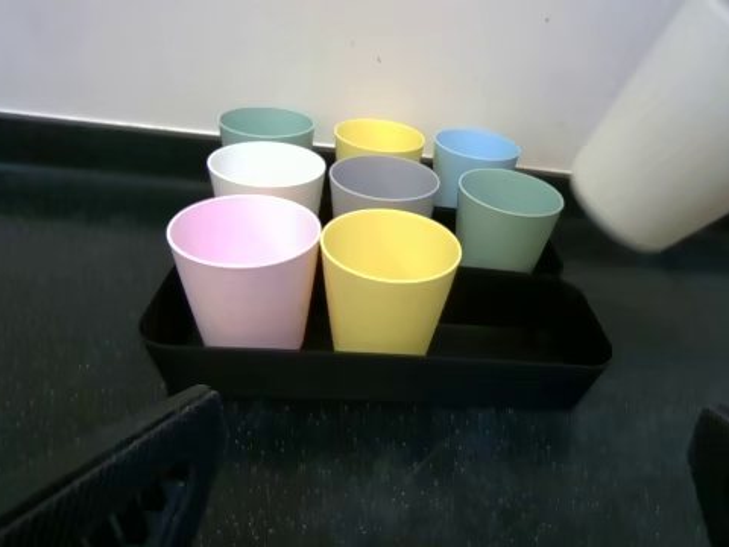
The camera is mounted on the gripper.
**How far left or right should I steer the arm to line up with the tray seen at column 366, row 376? (Unit: millimetres)**
44 left

**From the tips of the fingers, how far forward along the approach axis is the tray? (Unit: millimetres) Number only.**
139

